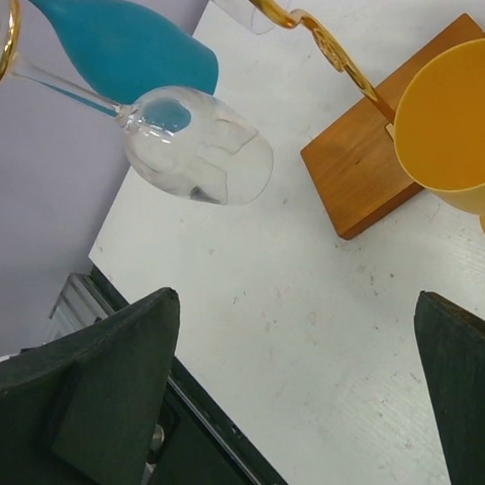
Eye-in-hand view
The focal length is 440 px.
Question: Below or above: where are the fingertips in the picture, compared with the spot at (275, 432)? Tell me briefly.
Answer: In the picture, the fingertips are above the spot at (275, 432).

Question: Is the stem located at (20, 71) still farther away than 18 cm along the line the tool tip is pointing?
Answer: no

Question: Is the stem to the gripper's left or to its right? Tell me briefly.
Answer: I'd say left.

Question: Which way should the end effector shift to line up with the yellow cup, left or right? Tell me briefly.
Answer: Pretty sure it's right.

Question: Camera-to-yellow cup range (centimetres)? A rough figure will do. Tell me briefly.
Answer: Maybe 26 cm.

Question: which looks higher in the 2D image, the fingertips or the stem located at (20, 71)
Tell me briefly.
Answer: The stem located at (20, 71) is higher in the 2D image.

